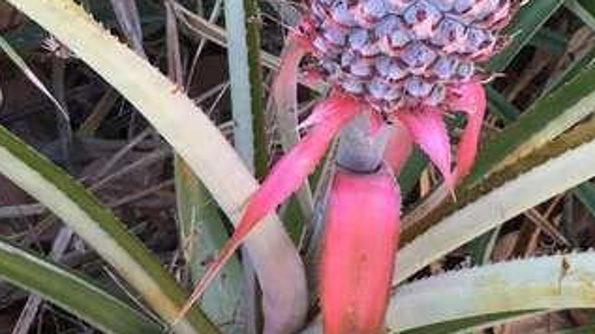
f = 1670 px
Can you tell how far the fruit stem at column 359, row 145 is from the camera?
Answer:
Depth: 733 millimetres.
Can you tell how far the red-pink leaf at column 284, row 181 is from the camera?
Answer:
Depth: 669 millimetres.
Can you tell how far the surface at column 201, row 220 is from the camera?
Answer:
Depth: 841 millimetres.
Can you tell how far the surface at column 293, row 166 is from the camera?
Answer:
Depth: 669 millimetres.
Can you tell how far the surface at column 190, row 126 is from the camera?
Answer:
Depth: 703 millimetres.
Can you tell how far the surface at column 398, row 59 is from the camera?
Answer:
Depth: 679 millimetres.
